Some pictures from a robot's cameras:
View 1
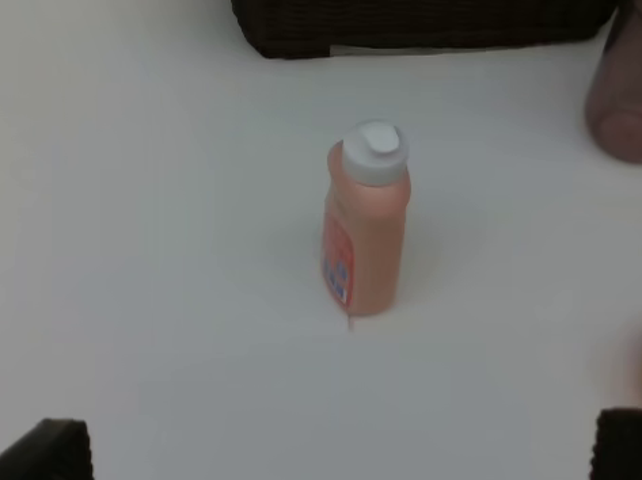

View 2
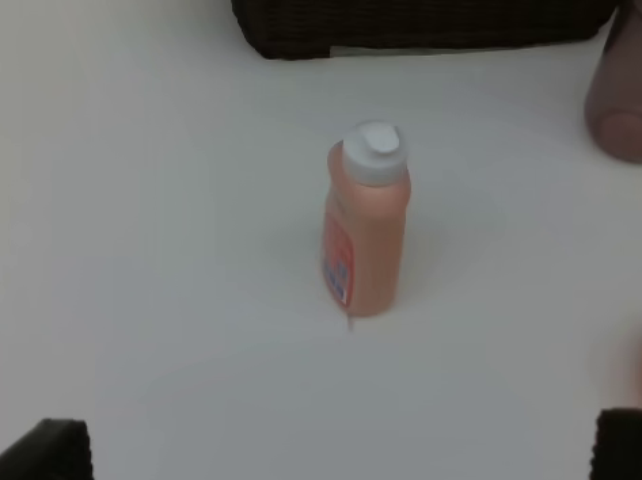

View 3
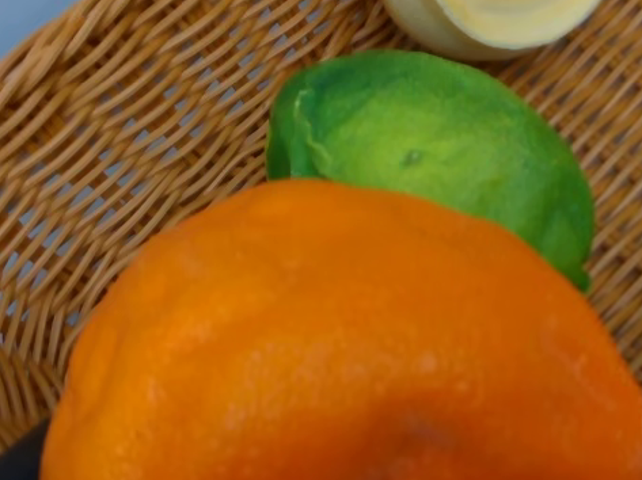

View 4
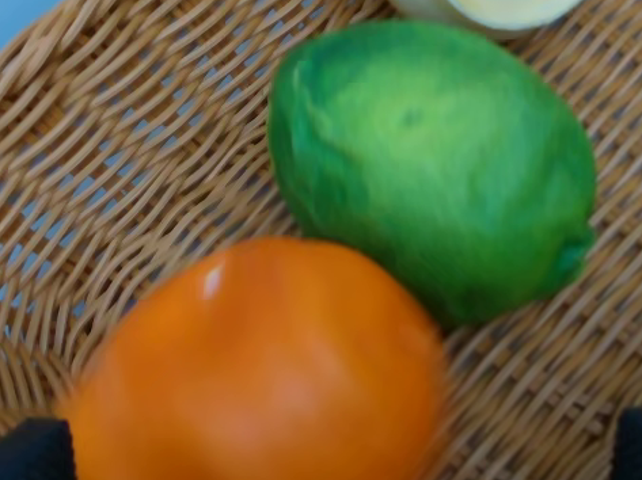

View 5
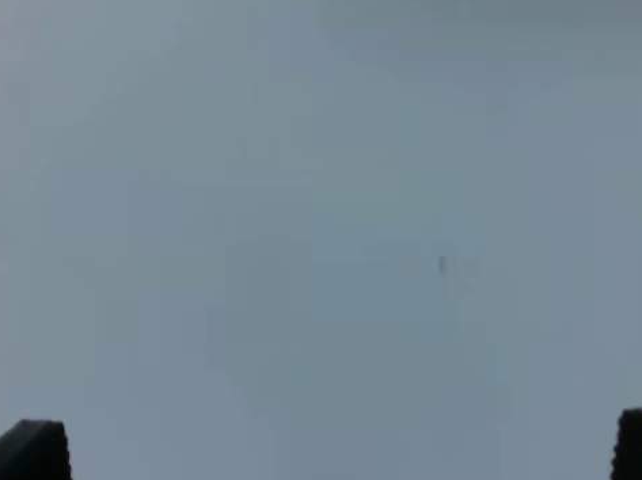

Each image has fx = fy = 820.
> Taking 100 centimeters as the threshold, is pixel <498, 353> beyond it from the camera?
Nope
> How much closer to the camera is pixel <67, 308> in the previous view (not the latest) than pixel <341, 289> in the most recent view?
19.0 centimeters
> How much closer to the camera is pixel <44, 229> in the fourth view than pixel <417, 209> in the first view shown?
22.3 centimeters
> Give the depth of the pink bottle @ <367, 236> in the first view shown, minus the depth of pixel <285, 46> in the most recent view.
-11.2 centimeters
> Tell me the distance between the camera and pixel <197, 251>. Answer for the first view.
Around 44.4 centimeters
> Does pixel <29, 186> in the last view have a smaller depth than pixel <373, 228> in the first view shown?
Nope
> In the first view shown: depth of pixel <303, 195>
Around 46.6 centimeters
